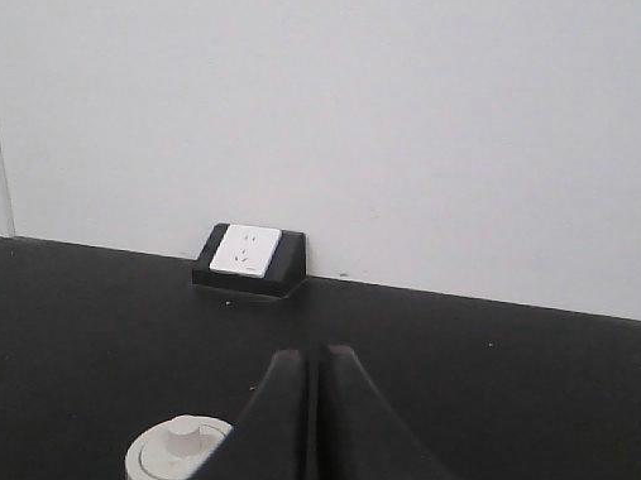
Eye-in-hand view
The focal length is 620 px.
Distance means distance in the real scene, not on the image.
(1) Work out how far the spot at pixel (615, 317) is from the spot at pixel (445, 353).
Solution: 24.9cm
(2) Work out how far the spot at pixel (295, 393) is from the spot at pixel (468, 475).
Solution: 48.5cm
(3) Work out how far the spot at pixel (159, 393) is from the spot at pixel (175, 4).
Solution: 54.4cm
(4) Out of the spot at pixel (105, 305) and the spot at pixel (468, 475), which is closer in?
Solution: the spot at pixel (468, 475)
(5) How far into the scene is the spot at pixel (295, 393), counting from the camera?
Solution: 9.7cm
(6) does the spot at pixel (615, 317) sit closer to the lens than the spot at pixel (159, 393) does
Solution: no
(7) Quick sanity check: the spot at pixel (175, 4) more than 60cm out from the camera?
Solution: yes
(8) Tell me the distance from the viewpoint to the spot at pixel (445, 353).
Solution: 72.0cm
